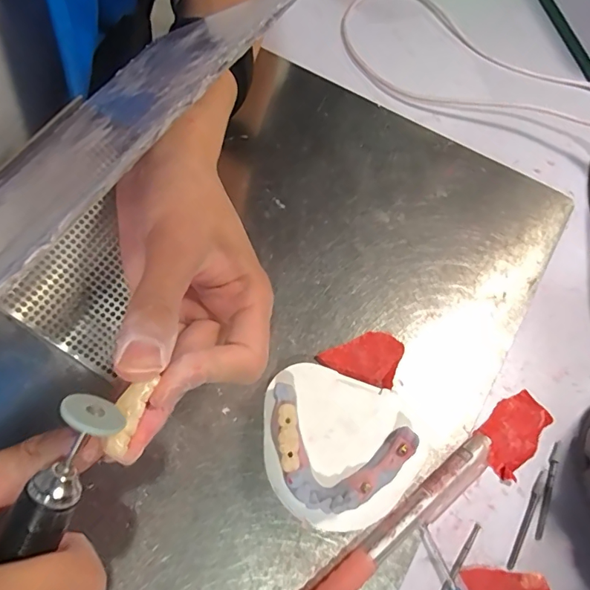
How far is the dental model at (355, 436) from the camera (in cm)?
20.7
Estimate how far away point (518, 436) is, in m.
0.225
